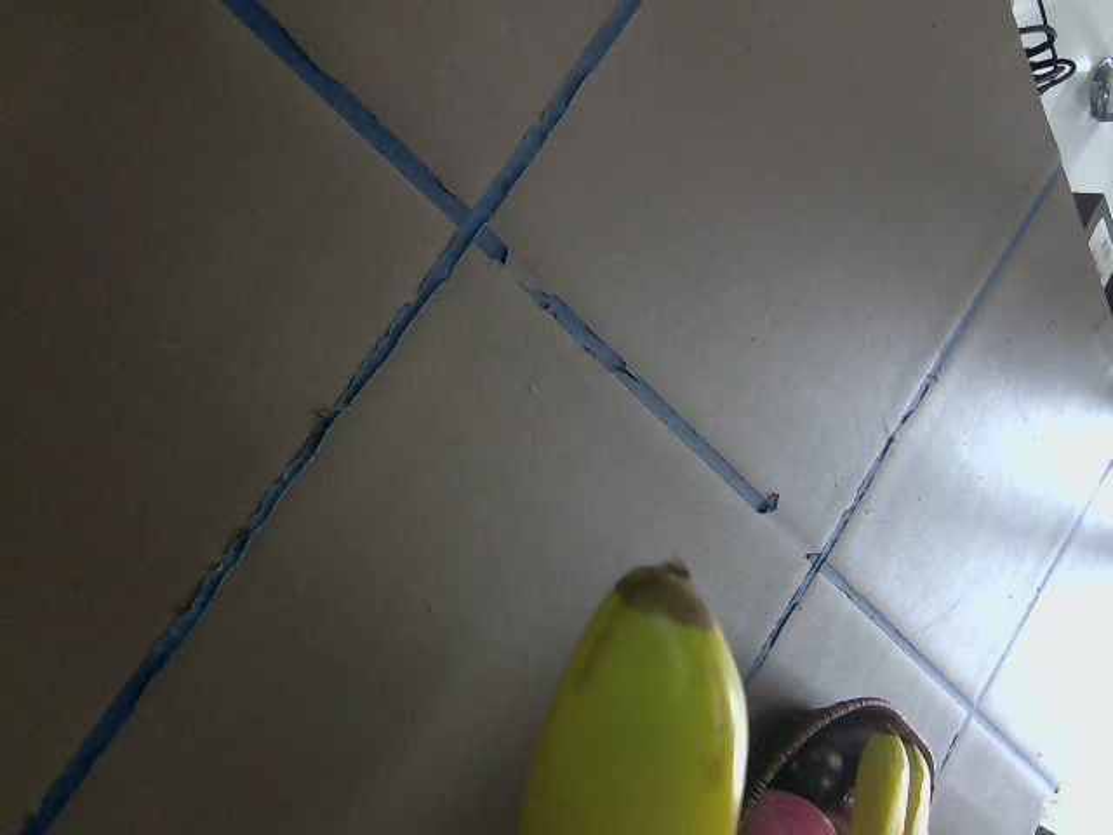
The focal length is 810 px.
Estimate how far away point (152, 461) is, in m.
0.323
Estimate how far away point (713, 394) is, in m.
0.502
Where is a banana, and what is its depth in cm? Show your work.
Position in the image: (882, 769)
Edges: (856, 782), (908, 787)
Size in the image = √((908 - 856)² + (787 - 782)²) = 52 px
Real size ≈ 3.6 cm
Depth = focal length × real size / size in the image = 810 × 3.6 / 52 = 56.1 cm
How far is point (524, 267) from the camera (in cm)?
39.9
